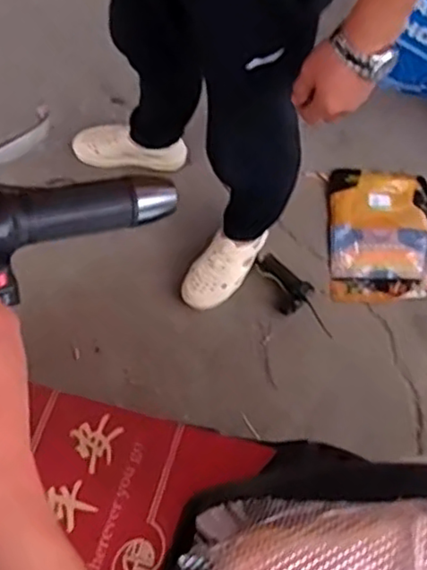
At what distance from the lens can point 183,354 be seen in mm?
1351

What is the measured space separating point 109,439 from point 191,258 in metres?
0.54

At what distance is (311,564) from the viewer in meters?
0.52

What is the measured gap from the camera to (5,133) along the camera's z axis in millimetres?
1571

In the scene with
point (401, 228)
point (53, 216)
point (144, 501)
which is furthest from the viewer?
point (401, 228)

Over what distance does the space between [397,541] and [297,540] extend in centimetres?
8.0

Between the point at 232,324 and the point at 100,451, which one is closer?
the point at 100,451

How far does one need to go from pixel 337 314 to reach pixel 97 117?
28.16 inches

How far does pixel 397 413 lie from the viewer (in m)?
1.28

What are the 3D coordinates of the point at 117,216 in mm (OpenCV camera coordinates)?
(-65, -46, 459)

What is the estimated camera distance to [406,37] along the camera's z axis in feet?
4.51

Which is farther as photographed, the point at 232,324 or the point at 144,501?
the point at 232,324

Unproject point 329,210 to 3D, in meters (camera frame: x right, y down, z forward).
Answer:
(0.250, -0.159, 1.434)

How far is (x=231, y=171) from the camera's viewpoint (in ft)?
3.46

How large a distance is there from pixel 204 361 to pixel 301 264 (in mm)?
284

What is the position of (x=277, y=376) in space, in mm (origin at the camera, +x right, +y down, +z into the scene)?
(127, 184, 1323)

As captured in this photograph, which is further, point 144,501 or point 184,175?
point 184,175

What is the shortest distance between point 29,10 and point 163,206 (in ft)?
4.02

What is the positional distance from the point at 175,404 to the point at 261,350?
20.4 cm

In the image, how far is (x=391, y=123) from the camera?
152.2cm

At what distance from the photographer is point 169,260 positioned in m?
1.40

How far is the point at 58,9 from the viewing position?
1.53m

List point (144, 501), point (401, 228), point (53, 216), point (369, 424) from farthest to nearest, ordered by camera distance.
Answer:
point (401, 228) → point (369, 424) → point (144, 501) → point (53, 216)
